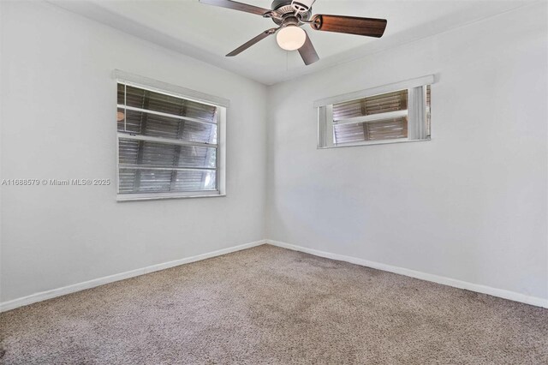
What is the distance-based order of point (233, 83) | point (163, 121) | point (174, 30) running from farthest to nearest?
point (233, 83)
point (163, 121)
point (174, 30)

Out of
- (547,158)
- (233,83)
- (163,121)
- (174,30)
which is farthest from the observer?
(233,83)

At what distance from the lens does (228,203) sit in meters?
3.89

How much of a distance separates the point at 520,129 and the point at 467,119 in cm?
41

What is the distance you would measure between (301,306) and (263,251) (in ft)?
5.71

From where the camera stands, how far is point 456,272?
106 inches

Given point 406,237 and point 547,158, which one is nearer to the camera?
point 547,158

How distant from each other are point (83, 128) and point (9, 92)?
1.78 feet

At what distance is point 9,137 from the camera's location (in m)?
2.18

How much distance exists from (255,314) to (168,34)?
285cm

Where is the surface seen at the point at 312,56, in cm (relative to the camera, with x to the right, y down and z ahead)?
(34, -111, 240)

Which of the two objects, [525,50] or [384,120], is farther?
[384,120]

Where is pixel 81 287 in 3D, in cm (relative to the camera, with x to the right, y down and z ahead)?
(-182, 99, 256)

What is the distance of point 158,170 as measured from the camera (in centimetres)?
323

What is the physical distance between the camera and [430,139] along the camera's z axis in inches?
112

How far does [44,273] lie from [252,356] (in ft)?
6.67

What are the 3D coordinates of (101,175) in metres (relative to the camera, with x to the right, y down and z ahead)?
(-1.72, -0.07, 2.69)

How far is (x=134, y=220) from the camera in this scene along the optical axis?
2.93 meters

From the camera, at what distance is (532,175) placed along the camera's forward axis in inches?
91.3

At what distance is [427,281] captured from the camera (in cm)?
283

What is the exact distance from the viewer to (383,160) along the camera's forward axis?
10.4ft

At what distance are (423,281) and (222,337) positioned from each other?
2.16 m
